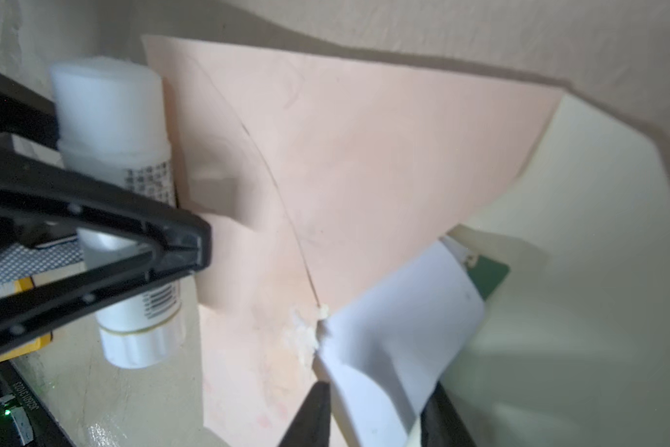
1. Which one, the envelope or the letter, is closer to the gripper's fingertips? Format: JSON
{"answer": "letter"}
2. The spot occupied by the glue stick located at column 111, row 121 is where the letter located at column 400, row 328 needs to end up; what move in the camera's left/right, up/down and forward/back directions gets it there? I need it in m. Positive means right and down and forward. Format: JSON
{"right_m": -0.073, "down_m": -0.052, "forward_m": -0.009}
